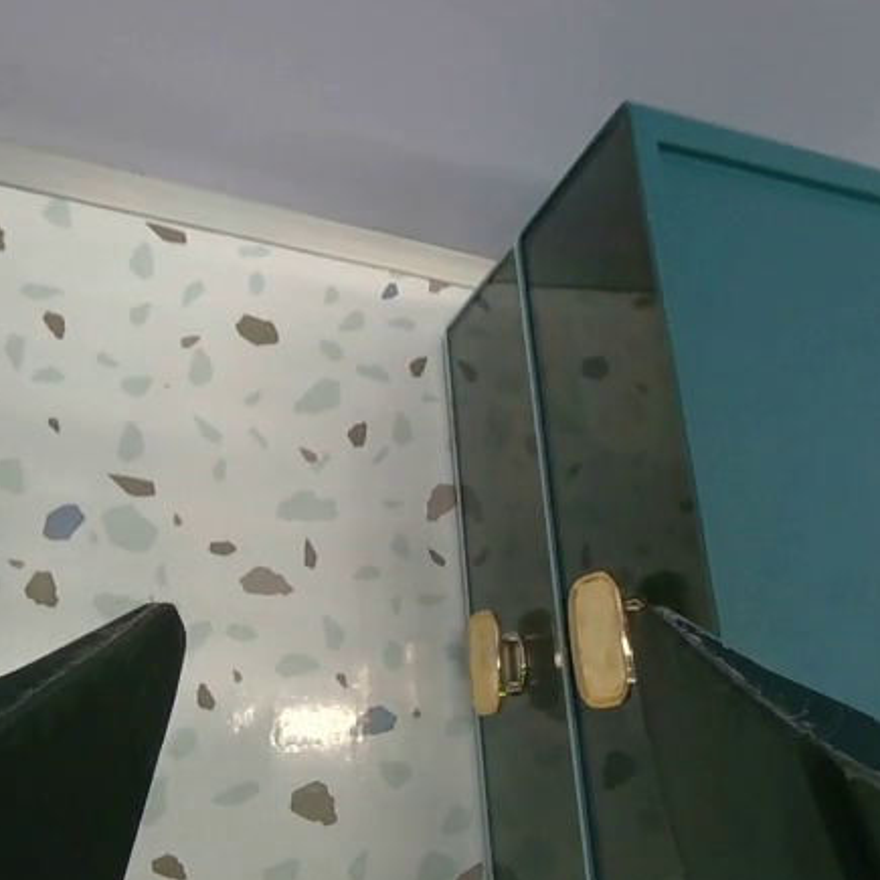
[request] Suppose the lens faces south horizontally: is the teal box at pixel (862,446) more to the east or west of the image centre?
[reply] west
[request] Which way must the camera pan, right or left, for the brass knob at pixel (601,640) to arrive at the middle of the frame?
[reply] right
[request] If I add a logo on one half, which half makes it overlap the part of the teal box at pixel (862,446), left or right?
[reply] right
